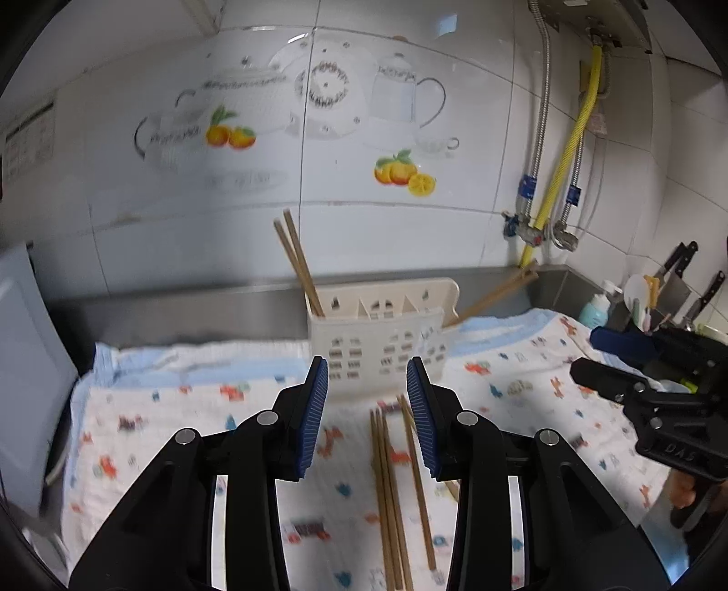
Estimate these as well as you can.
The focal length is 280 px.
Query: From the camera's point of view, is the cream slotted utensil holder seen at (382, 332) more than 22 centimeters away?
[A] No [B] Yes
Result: B
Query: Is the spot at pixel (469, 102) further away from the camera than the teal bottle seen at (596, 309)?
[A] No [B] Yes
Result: A
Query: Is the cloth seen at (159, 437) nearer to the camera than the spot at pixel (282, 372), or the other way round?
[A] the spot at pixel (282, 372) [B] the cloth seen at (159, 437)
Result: B
